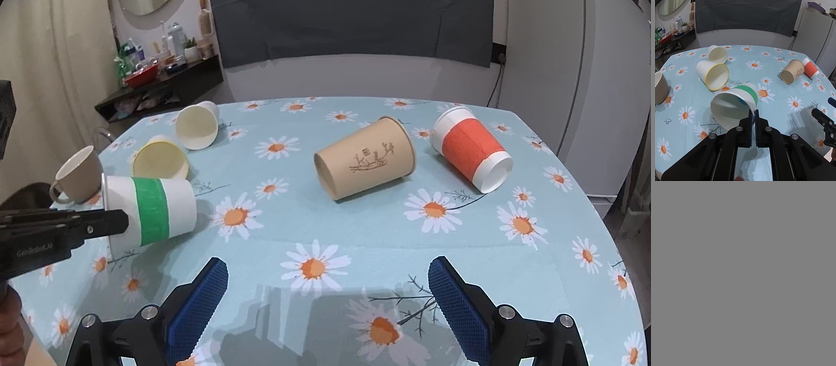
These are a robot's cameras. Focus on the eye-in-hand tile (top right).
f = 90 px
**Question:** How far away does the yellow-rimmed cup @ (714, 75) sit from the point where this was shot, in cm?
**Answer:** about 21.7 cm

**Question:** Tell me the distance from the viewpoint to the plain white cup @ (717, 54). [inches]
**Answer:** about 10.8 in

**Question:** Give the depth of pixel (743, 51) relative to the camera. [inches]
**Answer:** about 15.3 in

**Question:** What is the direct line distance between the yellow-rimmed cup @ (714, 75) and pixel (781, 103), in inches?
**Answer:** about 7.7 in

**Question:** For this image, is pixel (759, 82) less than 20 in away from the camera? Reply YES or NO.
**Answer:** YES

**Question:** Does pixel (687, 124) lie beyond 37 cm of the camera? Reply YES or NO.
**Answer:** NO

